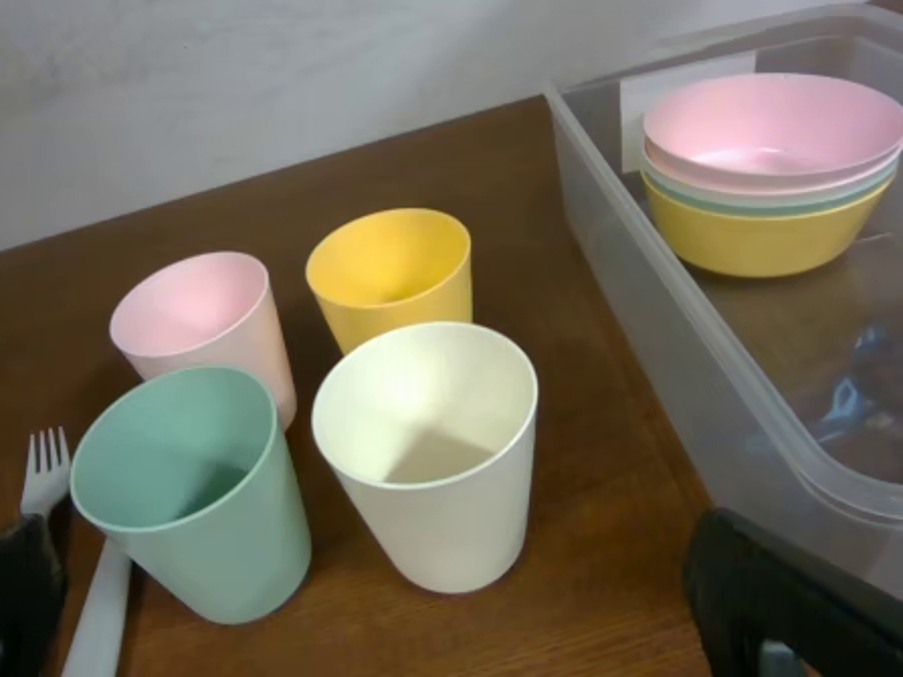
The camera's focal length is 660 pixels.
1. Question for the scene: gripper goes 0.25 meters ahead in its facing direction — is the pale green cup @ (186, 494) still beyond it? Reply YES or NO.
NO.
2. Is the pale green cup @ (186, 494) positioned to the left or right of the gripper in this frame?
Left.
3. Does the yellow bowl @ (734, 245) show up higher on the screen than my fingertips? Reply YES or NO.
YES.
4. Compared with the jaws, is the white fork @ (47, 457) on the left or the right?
Left.
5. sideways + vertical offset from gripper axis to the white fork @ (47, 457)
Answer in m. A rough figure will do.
Left: 0.19 meters, down: 0.16 meters.
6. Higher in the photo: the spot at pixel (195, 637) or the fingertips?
The fingertips.
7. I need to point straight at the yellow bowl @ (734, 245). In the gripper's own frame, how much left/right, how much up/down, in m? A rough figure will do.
Right: 0.18 meters, down: 0.04 meters.
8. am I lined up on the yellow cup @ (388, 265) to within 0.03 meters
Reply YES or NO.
NO.
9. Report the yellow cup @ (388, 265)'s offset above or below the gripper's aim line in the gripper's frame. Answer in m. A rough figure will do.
Down: 0.05 meters.
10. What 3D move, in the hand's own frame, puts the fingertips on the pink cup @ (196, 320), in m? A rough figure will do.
Left: 0.10 meters, down: 0.08 meters, forward: 0.23 meters.
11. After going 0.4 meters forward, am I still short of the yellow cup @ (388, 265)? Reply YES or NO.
NO.
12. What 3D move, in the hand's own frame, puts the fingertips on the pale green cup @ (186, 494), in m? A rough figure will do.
Left: 0.09 meters, down: 0.13 meters, forward: 0.15 meters.
